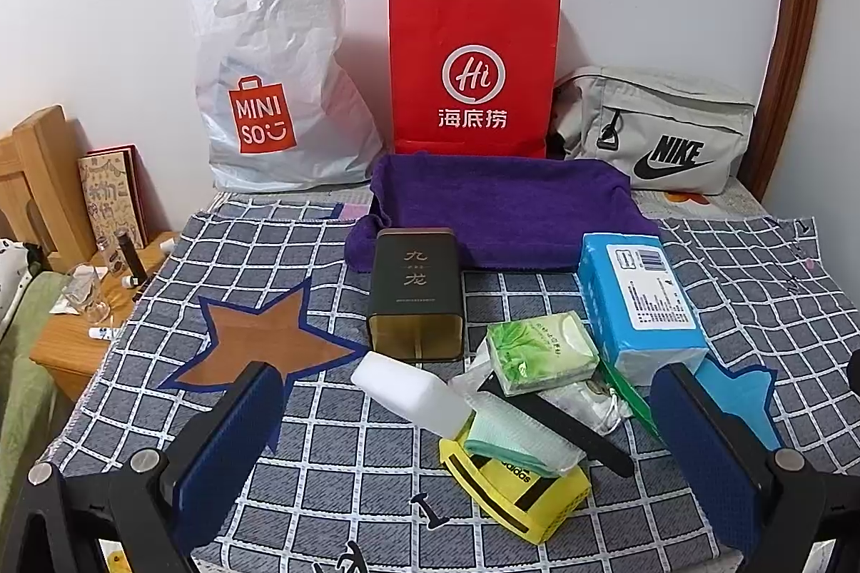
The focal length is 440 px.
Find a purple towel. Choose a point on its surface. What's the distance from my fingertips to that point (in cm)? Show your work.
Where the fingertips would meet: at (467, 355), depth ~ 13.1 cm
Purple towel: at (517, 213), depth ~ 57.1 cm
Ahead = object depth - fingertip depth = 57.1 - 13.1 = 44.0 cm
Right of the fingertips ~ 6.4 cm
Down from the fingertips ~ -7.1 cm
Straight-line distance = sqrt(ahead**2 + right**2 + down**2) = sqrt(44.0**2 + 6.4**2 + (-7.1)**2) = 45.0 cm
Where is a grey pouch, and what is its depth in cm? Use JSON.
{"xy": [675, 133], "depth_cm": 60.3}
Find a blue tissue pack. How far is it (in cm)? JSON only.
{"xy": [644, 320], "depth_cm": 35.1}
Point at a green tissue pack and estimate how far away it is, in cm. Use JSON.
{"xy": [544, 352], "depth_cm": 30.6}
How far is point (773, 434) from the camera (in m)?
0.300
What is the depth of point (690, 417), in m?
0.085
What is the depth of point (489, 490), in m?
0.267
